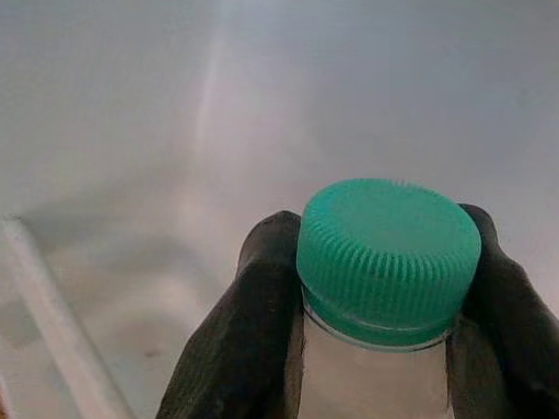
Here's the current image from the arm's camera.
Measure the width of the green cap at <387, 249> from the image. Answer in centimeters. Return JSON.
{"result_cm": 2.9}
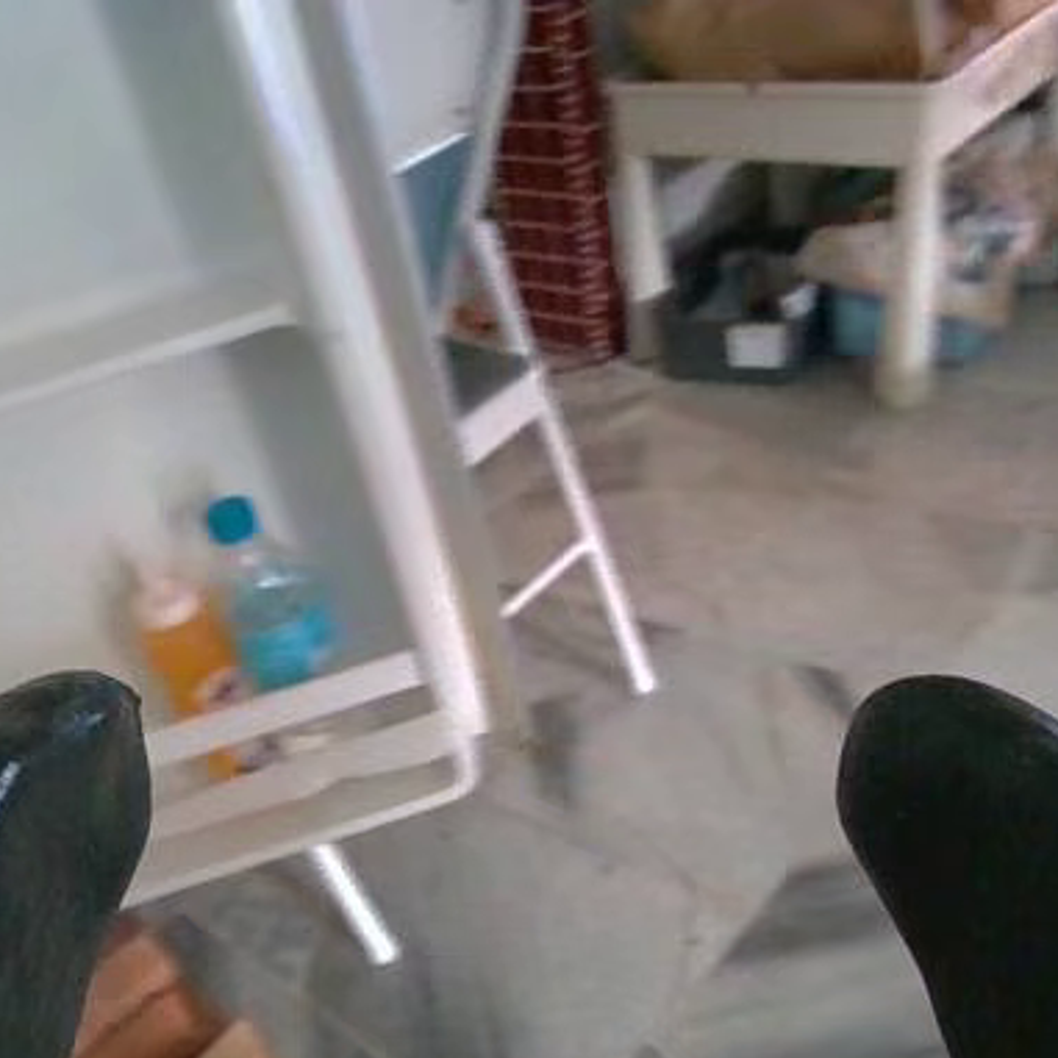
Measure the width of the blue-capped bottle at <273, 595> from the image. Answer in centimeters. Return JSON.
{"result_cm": 5.6}
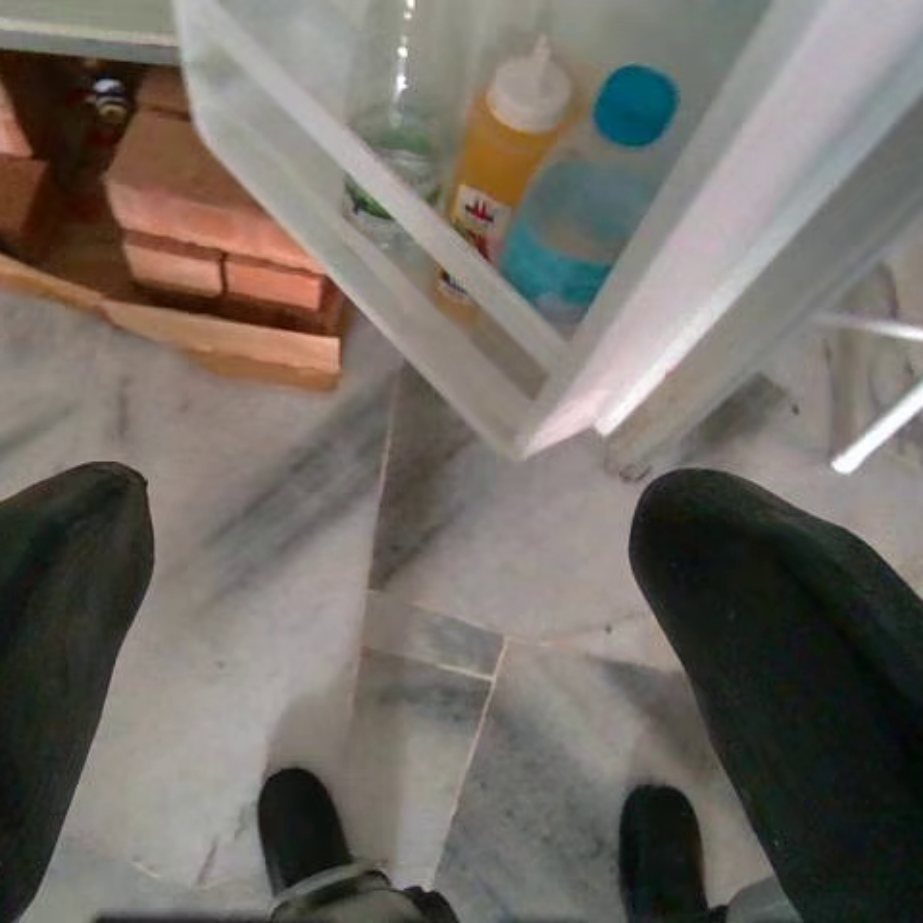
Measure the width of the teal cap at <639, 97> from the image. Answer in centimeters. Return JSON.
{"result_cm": 3.1}
